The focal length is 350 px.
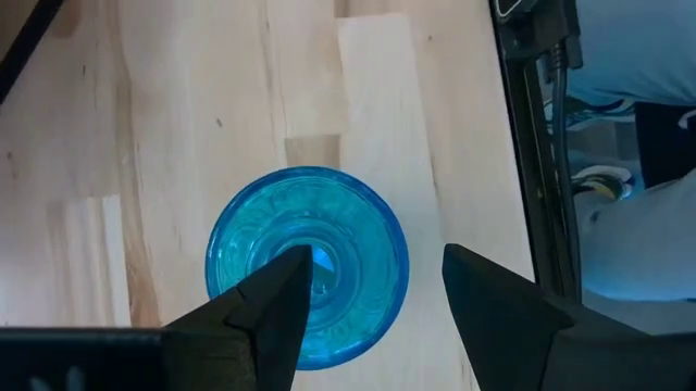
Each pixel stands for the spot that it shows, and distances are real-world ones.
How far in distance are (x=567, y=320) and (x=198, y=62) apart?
0.656ft

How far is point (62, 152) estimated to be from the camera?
0.18 meters

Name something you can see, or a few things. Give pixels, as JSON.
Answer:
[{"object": "teal vase", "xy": [353, 266]}]

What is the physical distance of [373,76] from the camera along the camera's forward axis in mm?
193

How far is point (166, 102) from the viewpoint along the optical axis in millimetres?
188

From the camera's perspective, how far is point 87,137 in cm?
18.6

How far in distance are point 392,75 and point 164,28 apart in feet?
0.41

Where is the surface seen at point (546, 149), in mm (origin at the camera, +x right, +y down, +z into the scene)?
(109, -27, 195)

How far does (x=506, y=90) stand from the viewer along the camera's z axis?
0.641ft

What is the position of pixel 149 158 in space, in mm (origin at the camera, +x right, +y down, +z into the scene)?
(-107, -22, 187)

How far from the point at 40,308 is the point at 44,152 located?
0.269 ft

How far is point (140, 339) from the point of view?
34 mm

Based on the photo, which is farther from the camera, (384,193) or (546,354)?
(384,193)

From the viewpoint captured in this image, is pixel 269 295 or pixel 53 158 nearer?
pixel 269 295

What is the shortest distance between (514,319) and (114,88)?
215 millimetres

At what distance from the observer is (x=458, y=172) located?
0.635 feet

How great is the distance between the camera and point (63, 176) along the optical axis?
7.26 inches
